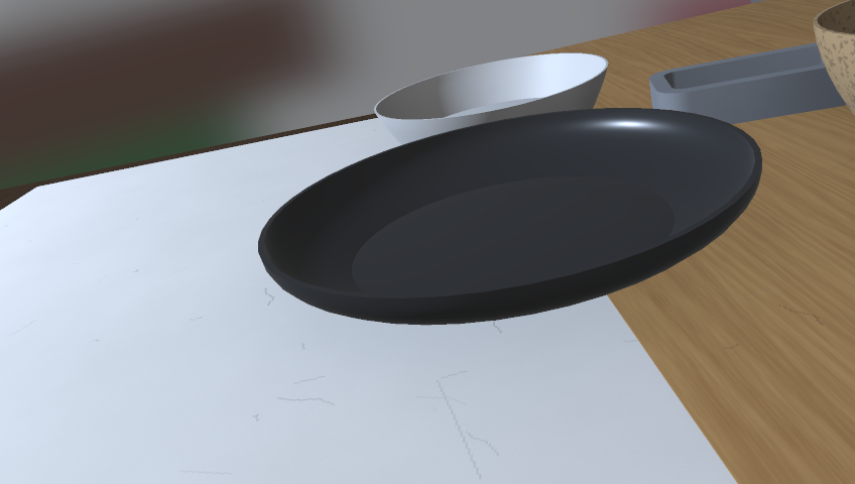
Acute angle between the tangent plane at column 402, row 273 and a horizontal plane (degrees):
0
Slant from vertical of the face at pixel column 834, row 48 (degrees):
9
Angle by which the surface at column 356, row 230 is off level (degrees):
21
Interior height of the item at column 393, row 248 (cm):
2.0
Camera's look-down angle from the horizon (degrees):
21
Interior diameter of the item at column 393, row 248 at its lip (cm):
16.6
